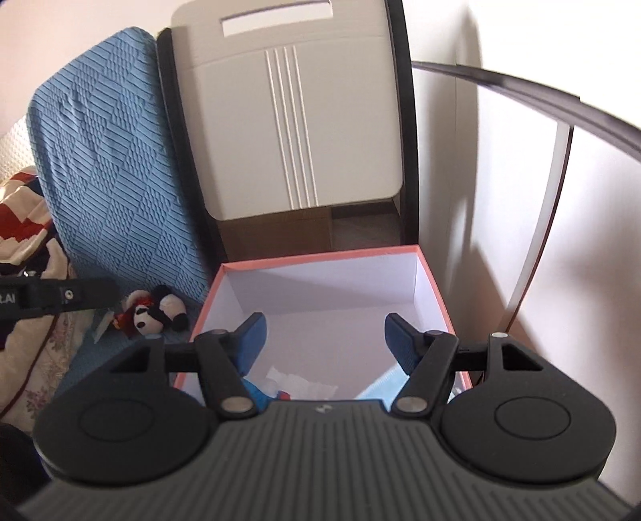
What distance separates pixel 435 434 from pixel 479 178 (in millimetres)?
469

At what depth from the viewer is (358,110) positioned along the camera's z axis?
0.364 metres

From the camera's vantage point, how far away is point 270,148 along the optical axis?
0.386m

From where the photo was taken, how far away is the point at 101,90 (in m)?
0.317

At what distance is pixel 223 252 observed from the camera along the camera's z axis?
1.528 feet

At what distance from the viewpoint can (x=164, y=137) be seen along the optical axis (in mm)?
359

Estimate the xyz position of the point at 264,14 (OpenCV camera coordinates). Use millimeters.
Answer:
(-81, -310, 297)

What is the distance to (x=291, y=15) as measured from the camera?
0.983 feet

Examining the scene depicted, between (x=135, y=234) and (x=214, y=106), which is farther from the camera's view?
(x=135, y=234)

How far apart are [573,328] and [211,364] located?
12.61 inches

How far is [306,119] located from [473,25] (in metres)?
0.325

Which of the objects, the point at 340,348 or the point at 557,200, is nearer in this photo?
the point at 557,200

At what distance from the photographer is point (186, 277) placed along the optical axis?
48.6cm

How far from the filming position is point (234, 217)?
1.420 ft

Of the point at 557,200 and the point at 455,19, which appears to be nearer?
the point at 557,200

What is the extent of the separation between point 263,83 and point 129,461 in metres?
0.402

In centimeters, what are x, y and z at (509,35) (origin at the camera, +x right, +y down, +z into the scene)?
(23.9, -27.7, 25.4)

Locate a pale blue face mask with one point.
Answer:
(380, 385)
